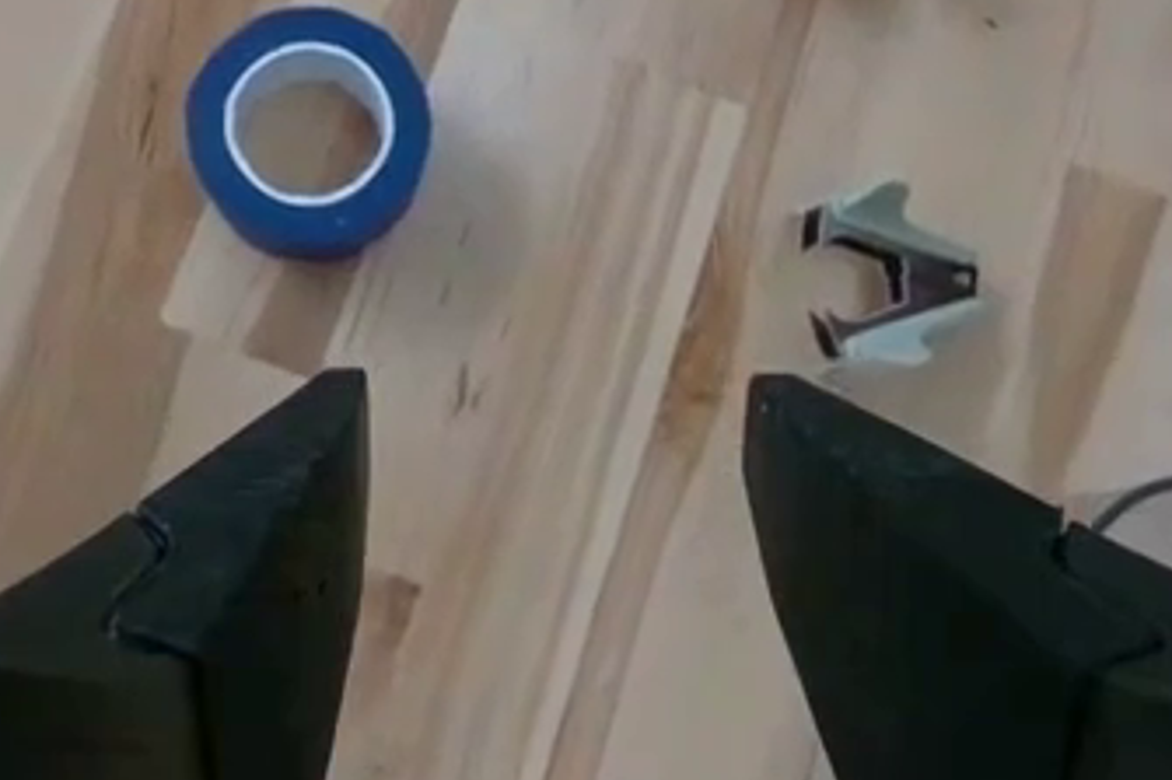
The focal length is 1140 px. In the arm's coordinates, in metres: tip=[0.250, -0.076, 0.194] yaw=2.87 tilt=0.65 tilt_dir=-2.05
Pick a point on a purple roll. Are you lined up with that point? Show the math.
Purple roll: at (309, 131)
Going straight down, the gripper lands at: (387, 526)
Error right in the picture ≈ -0.023 m
Error up in the picture ≈ 0.104 m
Picture right, in the arm's axes = (cos(yaw), sin(yaw)) = (cos(2.87), sin(2.87)) = (-0.963, 0.268)
Picture up, in the arm's axes = (-sin(yaw), cos(yaw)) = (-0.268, -0.963)
Move = error right * picture right + error up * picture up = -0.023 * (-0.963, 0.268) + 0.104 * (-0.268, -0.963) = (-0.006, -0.106) m
New position = tip + move = (0.250, -0.076) + (-0.006, -0.106) = (0.244, -0.182) m
Distance to move = sqrt((-0.006)^2 + (-0.106)^2) = 0.106 m
Lined up (within 0.02 m)? 0.106 >= 0.02, so no
